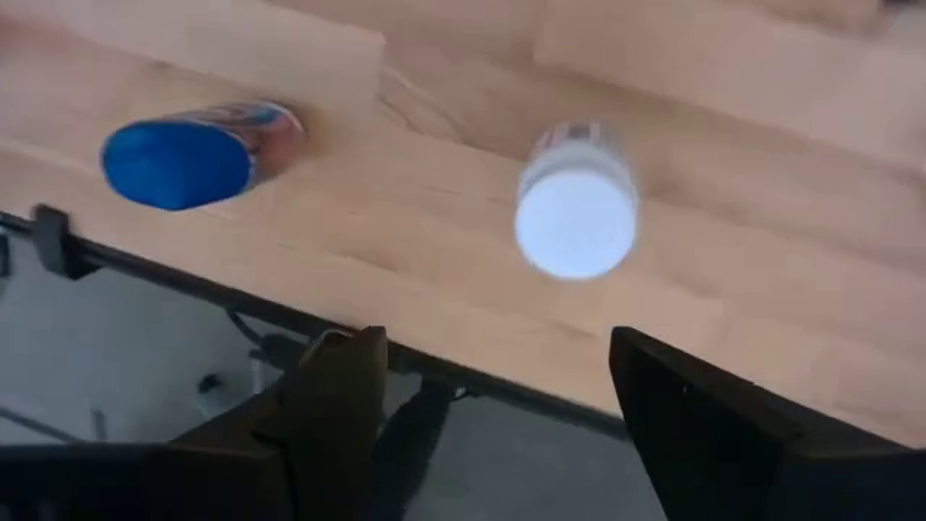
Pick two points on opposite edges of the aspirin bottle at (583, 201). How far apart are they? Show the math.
Physical size: about 4.4 cm
Edge pixels: (517, 201), (638, 201)
Apparent size = 638 - 517 = 121 px
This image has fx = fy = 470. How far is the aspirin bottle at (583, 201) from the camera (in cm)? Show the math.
Depth = focal length * physical size / apparent size = 470 * 4.4 / 121 = 17.1 cm
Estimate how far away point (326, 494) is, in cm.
7.1
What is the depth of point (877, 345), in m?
0.255
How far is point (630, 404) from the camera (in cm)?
9.7
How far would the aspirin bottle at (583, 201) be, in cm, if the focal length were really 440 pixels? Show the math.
Depth = focal length * physical size / apparent size = 440 * 4.4 / 121 = 16.0 cm
